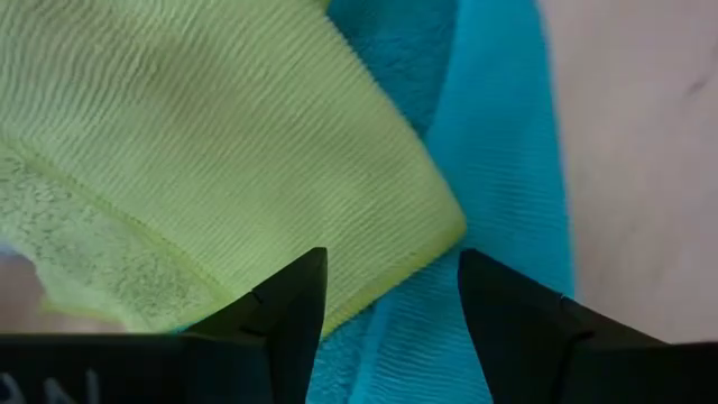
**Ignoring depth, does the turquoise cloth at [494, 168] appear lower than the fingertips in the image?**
No.

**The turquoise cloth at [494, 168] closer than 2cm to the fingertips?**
No.

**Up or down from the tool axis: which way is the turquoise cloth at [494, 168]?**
Up.

